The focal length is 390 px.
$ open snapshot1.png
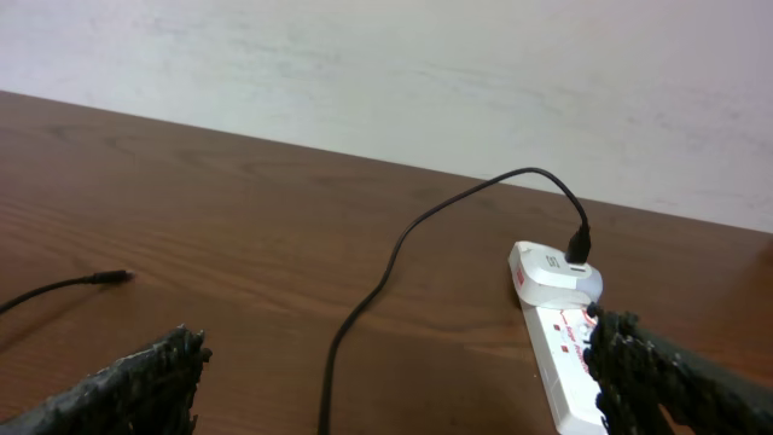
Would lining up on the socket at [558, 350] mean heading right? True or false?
true
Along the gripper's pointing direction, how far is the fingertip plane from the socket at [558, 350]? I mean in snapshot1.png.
The approach depth from the fingertips to the socket at [558, 350] is about 5.8 in.
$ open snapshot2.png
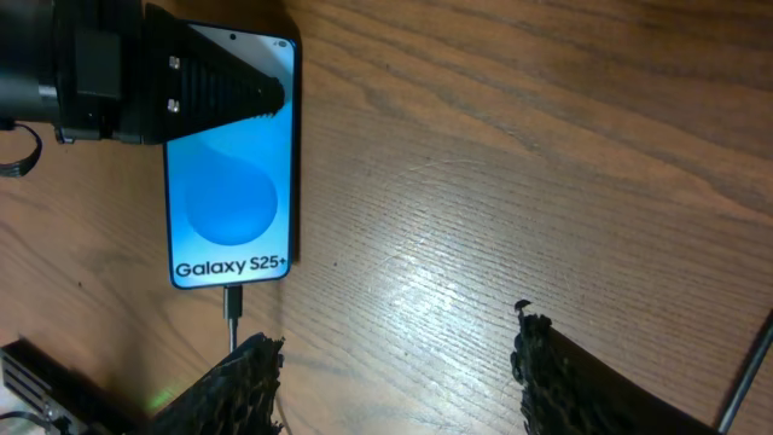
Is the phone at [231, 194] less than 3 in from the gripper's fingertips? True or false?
false
